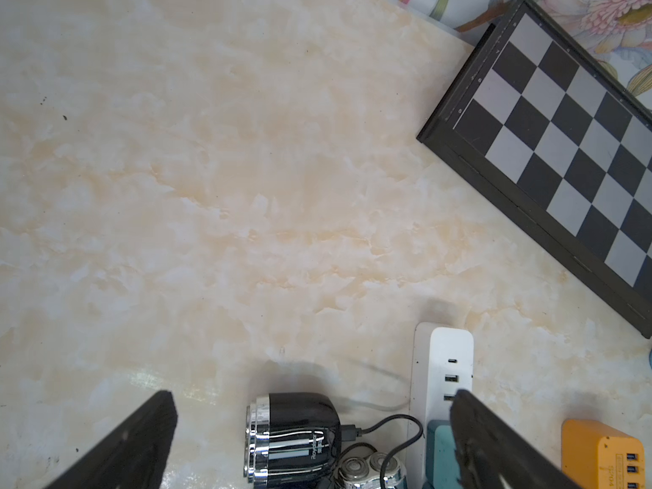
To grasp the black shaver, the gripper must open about 6.7 cm.
